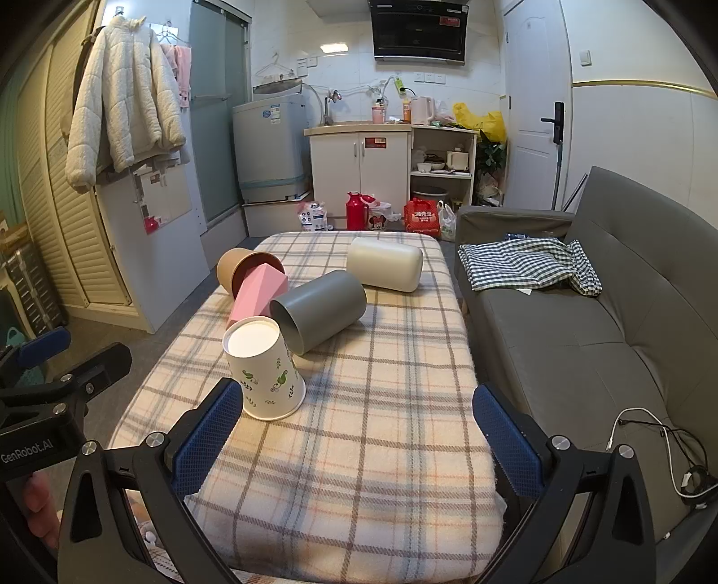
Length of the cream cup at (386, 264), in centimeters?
11 cm
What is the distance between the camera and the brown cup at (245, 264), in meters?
0.35 m
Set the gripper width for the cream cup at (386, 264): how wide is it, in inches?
3 in
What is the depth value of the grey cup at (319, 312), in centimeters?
29 cm
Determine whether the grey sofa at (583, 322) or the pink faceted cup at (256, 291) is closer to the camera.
the pink faceted cup
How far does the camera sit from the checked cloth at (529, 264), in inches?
32 in
